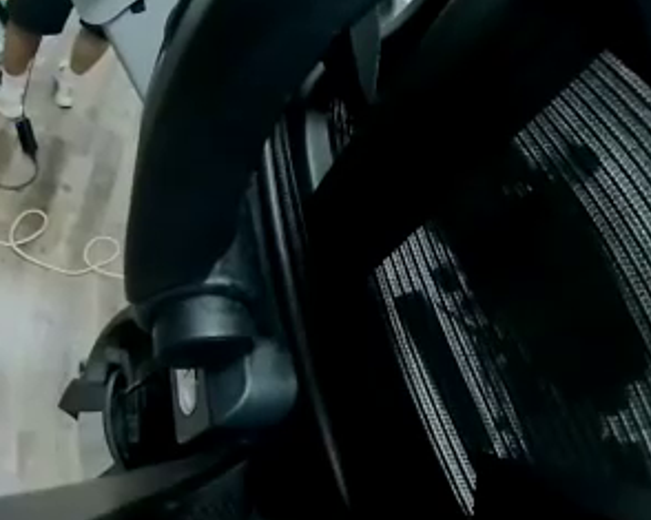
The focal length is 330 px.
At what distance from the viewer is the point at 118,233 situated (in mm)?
1211

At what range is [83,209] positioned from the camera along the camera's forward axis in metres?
1.149

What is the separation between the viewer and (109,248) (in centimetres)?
115.2

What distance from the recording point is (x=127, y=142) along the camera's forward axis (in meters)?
1.457

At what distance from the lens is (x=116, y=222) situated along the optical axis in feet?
4.028
